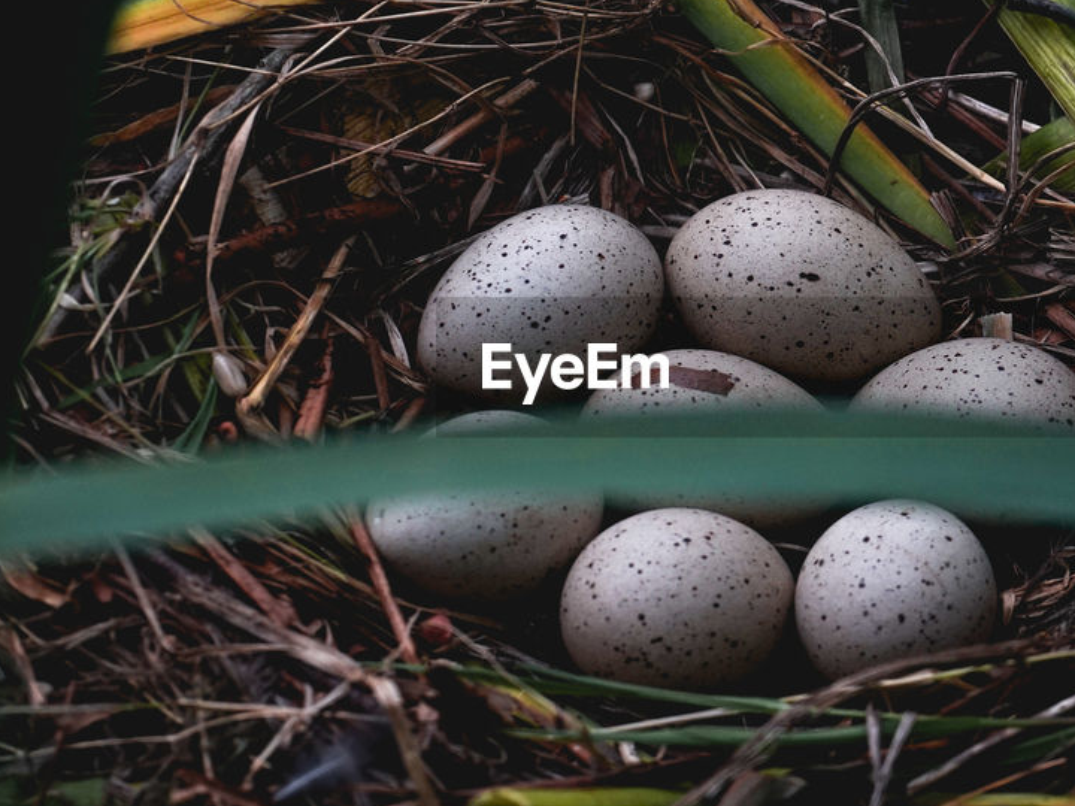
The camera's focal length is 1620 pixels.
Now determine: the speckled egg at pixel column 799, row 285 or the surface at column 417, row 473, which is farther from the camera? Reply in plain English. It would be the speckled egg at pixel column 799, row 285.
Which would the camera see as farther away: the surface at column 288, row 226 or the surface at column 105, row 681? Reply in plain English. the surface at column 288, row 226
What's the camera's distance to the surface at column 1066, row 209? Reply in plain English. Close to 29.9 cm.
From the speckled egg at pixel column 799, row 285, how far is the surface at column 288, row 226? Reply in plain English. I get 9.3 cm.
